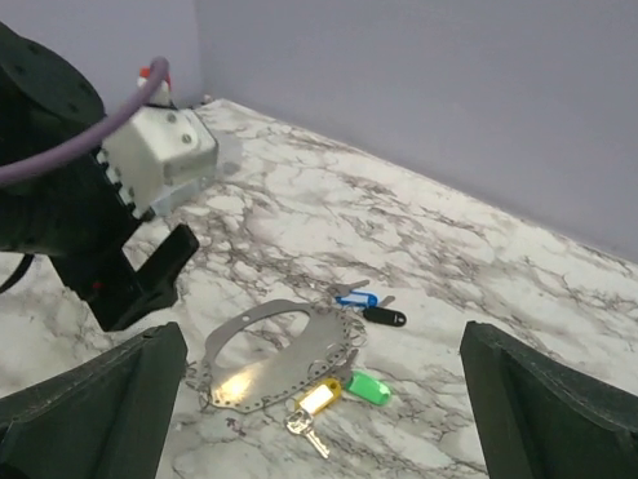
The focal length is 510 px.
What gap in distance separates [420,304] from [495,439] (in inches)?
18.53

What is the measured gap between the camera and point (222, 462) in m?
0.42

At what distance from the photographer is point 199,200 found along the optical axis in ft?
2.37

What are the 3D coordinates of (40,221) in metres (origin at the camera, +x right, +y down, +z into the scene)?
(-0.164, -0.010, 0.304)

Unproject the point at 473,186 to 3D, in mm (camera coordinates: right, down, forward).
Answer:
(236, -80, 770)

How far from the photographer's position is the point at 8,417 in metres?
0.08

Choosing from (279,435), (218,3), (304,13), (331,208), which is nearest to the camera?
(279,435)

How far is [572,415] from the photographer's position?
7.7 cm

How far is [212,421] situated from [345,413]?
0.12 m

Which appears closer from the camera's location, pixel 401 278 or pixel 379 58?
pixel 401 278

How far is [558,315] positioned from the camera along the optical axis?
57.3 cm

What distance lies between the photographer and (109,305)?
0.37 metres

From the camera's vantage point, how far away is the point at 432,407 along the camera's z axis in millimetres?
469

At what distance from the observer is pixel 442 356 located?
1.703 ft

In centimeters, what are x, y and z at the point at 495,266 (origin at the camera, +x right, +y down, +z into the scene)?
(22.5, 3.5, 63.6)

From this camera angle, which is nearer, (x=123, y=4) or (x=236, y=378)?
(x=236, y=378)

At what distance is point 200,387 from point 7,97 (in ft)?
1.03

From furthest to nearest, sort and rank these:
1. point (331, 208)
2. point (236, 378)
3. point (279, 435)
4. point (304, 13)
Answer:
point (304, 13) > point (331, 208) > point (236, 378) > point (279, 435)

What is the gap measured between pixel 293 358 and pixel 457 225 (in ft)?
1.07

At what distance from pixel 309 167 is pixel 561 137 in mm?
366

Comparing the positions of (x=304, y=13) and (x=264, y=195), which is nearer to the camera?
(x=264, y=195)

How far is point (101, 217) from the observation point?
0.33 meters

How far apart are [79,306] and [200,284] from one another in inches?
5.15
